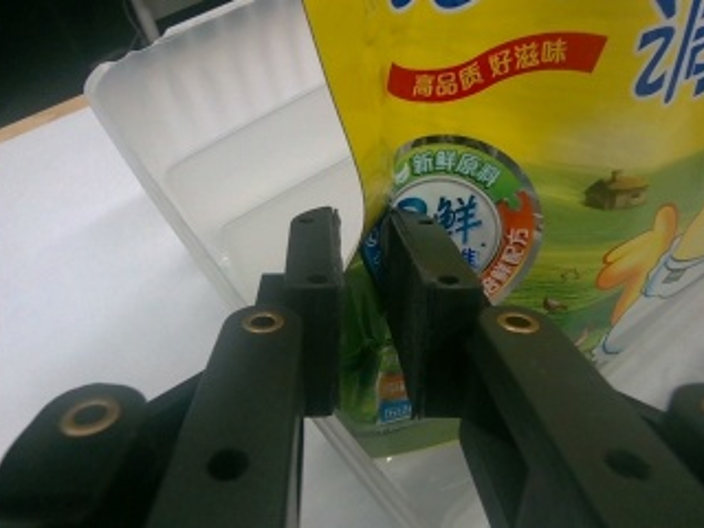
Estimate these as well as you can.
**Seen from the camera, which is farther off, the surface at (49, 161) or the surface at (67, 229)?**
The surface at (49, 161)

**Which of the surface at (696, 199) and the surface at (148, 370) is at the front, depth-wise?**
The surface at (696, 199)

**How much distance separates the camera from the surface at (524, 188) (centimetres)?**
9.4 centimetres

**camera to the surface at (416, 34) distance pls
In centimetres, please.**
8.3 centimetres

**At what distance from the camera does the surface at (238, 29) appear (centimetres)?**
20.7 centimetres

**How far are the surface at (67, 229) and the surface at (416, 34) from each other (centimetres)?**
24.8 centimetres

